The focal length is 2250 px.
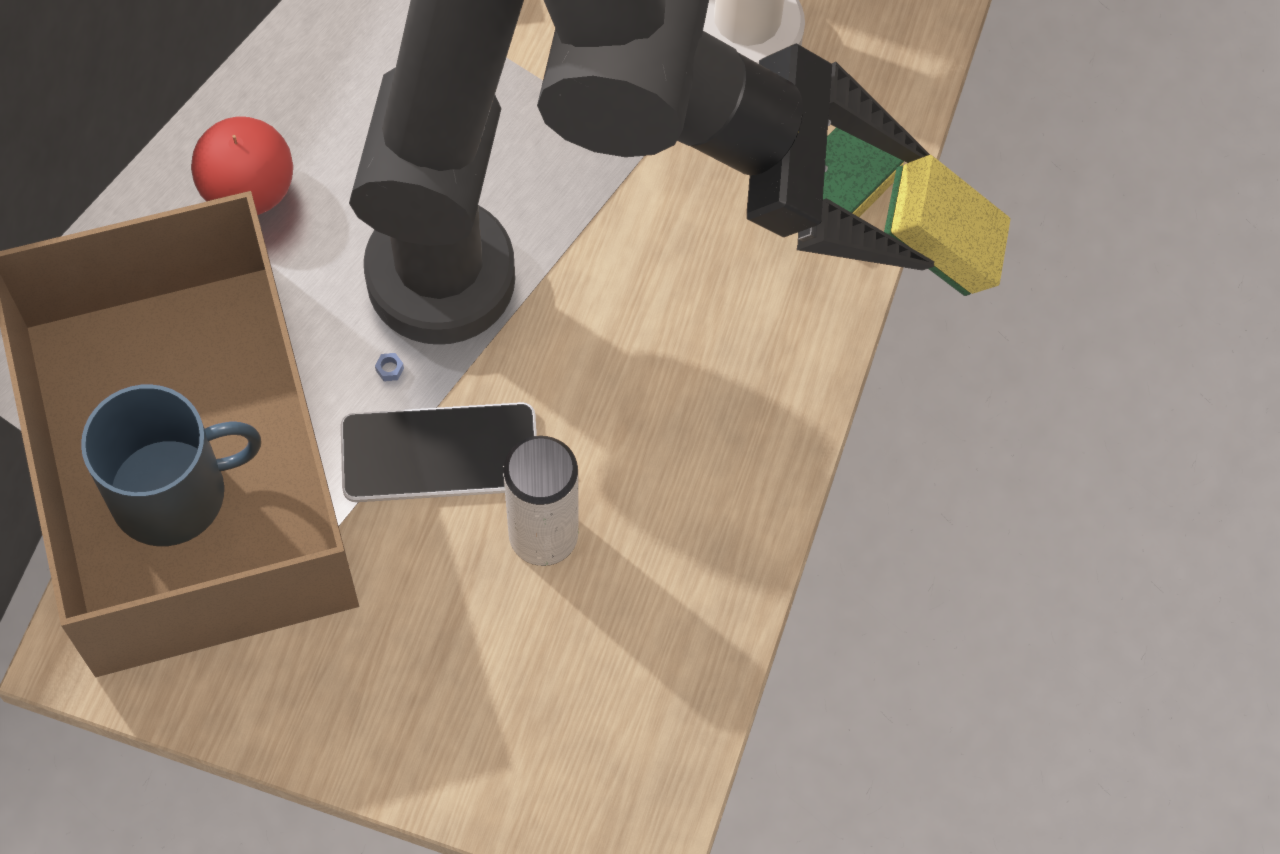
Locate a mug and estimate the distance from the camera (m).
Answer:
(153, 456), 1.728 m

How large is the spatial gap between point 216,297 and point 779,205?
1.796 ft

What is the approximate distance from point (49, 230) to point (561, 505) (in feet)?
3.26

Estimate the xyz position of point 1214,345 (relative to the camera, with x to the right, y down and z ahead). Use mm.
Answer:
(707, -100, 2774)

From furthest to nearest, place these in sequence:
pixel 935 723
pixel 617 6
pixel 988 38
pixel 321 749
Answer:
pixel 988 38, pixel 935 723, pixel 321 749, pixel 617 6

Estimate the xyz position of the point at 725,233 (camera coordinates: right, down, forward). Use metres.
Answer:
(0.069, -0.157, 1.827)

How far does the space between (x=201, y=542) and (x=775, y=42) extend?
24.42 inches

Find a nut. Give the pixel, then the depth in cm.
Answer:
[389, 359], 176.7 cm

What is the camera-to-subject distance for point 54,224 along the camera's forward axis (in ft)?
7.82

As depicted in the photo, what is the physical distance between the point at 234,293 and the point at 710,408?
389 millimetres

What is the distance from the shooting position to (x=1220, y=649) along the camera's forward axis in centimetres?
261.6

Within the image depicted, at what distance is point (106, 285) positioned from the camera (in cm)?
174.9

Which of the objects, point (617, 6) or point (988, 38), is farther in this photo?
point (988, 38)

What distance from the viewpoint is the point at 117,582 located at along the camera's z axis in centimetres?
169.1

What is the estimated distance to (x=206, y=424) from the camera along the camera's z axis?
174.4 centimetres

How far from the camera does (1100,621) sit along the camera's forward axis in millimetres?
2626

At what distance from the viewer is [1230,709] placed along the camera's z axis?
8.489 feet

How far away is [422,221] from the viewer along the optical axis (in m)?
1.61

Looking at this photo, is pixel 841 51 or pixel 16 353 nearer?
pixel 16 353
